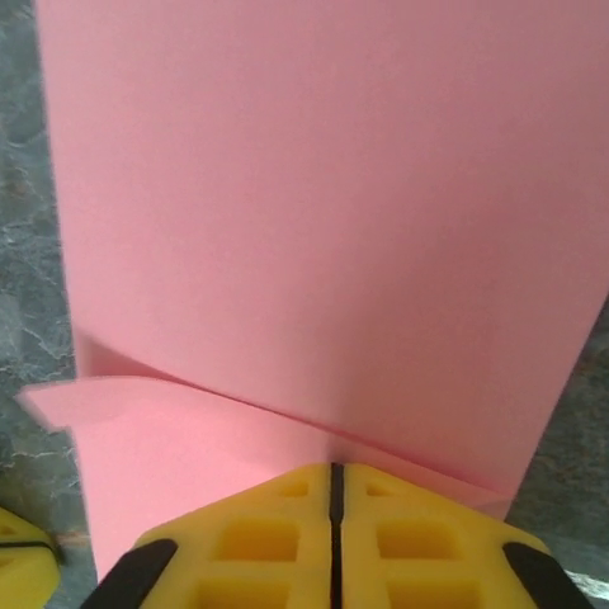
Q: would 5 centimeters of forward travel leave the gripper short of the paper near (164,449)
Answer yes or no.
A: No
